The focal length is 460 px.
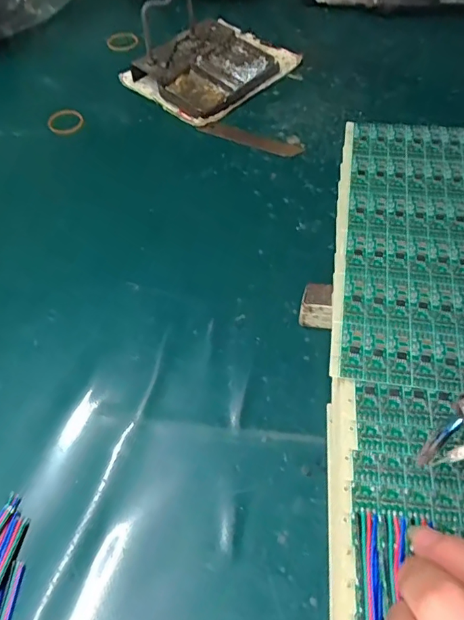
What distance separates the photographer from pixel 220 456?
0.865 ft

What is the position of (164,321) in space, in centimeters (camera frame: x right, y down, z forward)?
(-4.6, 0.8, 31.5)

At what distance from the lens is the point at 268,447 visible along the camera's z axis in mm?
264

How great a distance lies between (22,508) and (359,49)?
51.0 cm

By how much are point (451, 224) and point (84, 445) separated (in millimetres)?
257

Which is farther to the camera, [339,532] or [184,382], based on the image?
[184,382]

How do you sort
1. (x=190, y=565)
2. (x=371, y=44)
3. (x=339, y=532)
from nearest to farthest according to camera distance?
(x=339, y=532)
(x=190, y=565)
(x=371, y=44)

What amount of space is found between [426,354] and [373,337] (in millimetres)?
28

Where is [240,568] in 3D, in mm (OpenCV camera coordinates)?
(4, 131, 233)

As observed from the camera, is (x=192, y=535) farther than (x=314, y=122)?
No

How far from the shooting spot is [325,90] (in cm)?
45.3

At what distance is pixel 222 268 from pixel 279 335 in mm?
70

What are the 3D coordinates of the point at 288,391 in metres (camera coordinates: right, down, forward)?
(0.035, 0.050, 0.284)

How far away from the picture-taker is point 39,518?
0.248 m

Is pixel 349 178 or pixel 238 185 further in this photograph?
pixel 238 185

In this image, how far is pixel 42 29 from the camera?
0.563 meters

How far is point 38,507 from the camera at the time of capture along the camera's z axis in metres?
0.251

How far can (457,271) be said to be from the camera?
0.264 meters

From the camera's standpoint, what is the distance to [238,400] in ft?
0.925

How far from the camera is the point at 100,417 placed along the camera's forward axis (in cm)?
27.7

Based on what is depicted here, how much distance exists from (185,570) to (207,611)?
0.068 feet

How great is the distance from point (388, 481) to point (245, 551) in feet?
0.271

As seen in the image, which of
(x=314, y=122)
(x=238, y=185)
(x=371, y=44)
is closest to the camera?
(x=238, y=185)
